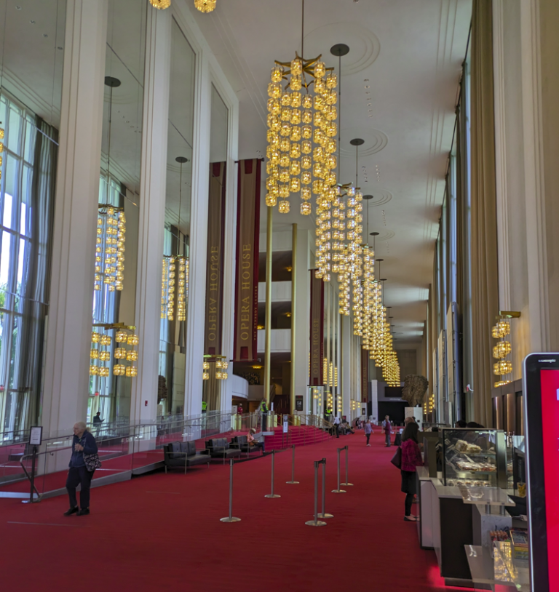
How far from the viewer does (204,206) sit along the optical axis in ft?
55.8

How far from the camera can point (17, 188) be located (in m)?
14.1

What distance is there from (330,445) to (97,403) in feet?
34.2

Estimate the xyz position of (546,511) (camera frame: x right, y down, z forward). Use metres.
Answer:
(0.65, 0.52, 1.34)

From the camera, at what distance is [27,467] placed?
28.7ft

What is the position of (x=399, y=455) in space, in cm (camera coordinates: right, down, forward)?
(165, 221, 762)

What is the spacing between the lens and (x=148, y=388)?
13.6 meters

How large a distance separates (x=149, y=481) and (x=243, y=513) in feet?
13.3

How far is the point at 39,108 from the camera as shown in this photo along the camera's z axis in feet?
45.5

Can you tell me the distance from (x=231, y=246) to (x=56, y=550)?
14.3m

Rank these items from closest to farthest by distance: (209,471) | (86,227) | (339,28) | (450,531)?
(450,531) < (86,227) < (209,471) < (339,28)

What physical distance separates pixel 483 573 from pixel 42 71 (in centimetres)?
1410

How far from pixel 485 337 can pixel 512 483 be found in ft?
21.0

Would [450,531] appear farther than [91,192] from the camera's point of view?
No

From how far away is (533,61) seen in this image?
6.70 m

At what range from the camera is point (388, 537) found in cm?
658

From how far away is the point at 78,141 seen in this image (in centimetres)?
1059

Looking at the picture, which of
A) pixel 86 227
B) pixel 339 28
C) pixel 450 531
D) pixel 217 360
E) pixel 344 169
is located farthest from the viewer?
pixel 344 169

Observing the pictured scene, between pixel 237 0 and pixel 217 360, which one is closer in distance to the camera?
pixel 237 0

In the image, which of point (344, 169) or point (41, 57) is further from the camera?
point (344, 169)

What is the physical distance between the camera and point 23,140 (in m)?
14.2

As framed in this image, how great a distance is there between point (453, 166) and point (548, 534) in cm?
2129

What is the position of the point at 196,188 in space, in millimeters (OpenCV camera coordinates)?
(-2517, -3243, 16672)
